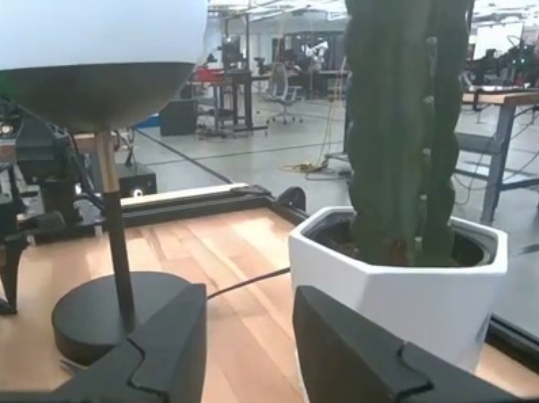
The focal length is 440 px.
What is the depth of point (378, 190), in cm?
28.0
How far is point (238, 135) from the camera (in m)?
5.201
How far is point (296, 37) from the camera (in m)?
4.997
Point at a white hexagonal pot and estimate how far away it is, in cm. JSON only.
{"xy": [429, 304], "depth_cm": 25.1}
